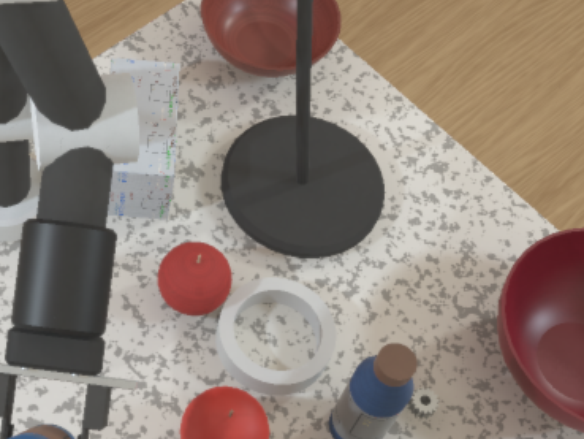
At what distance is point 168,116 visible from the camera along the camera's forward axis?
100.9cm

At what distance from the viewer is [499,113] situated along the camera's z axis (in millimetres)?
2261

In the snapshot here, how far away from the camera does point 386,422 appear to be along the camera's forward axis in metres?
0.90

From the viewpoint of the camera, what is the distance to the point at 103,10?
7.303 ft

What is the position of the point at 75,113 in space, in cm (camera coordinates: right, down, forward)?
(-13.8, -6.8, 72.3)

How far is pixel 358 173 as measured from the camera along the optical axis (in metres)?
1.08

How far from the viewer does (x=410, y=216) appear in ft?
3.57

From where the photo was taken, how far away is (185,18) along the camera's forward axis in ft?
3.82

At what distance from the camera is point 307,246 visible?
1030 millimetres

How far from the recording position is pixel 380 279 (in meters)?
1.05
